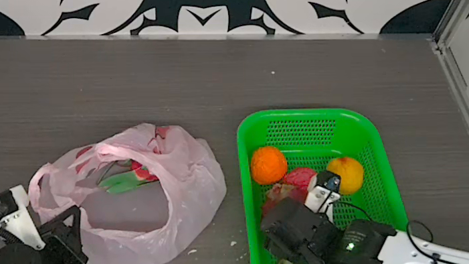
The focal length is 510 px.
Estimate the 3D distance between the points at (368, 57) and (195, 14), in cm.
44.6
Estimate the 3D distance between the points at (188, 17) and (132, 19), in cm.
13.8
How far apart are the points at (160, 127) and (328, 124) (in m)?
0.330
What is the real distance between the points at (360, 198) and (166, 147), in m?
0.389
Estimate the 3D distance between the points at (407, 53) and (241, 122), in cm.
53.9
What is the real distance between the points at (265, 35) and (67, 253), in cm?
80.6
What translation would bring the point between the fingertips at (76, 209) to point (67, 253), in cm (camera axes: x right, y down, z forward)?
0.9, 3.5, -10.1
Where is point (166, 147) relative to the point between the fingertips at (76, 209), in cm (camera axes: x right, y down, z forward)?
13.4, -8.4, 9.3
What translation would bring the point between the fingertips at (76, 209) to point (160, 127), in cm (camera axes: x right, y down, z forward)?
12.0, -11.1, 18.5
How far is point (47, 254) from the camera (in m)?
0.667
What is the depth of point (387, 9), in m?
1.229
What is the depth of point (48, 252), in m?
0.671
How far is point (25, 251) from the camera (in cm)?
58.6
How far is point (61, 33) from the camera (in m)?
1.271
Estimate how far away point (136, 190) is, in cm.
96.3
